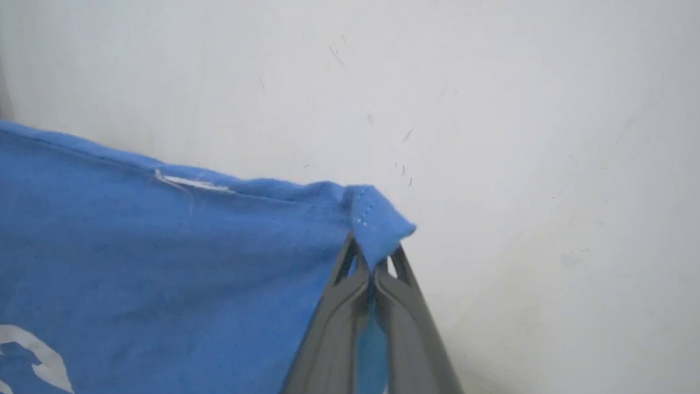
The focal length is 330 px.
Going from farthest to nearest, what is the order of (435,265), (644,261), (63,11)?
(63,11), (435,265), (644,261)

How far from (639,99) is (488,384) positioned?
1.793 feet

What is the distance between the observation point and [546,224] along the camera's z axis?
17.23 inches

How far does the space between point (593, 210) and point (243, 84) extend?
567mm

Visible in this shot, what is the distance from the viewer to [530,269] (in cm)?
47.7

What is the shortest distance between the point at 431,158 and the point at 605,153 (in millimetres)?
217

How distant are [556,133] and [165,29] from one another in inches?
26.13

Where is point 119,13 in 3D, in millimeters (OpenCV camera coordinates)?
(-439, -351, 636)

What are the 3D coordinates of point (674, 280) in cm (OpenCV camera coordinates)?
(42.4, 11.0, 39.1)

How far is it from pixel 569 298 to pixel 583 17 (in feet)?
1.25

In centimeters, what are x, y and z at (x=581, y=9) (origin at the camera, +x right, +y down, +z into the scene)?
(25.5, -20.7, 33.6)

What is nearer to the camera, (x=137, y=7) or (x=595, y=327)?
(x=595, y=327)

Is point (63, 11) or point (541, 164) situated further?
point (63, 11)

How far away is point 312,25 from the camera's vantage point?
0.47 m

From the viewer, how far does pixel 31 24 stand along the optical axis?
2.575 feet

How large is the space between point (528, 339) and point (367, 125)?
0.44 metres

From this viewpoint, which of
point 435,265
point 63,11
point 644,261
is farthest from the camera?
point 63,11

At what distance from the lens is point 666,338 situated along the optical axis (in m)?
0.42

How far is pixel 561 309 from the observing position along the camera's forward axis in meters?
0.48

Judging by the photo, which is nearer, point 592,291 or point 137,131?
point 592,291

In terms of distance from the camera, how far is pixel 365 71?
46.6 centimetres

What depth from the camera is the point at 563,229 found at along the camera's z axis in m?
0.43

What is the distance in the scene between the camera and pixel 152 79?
2.198 ft
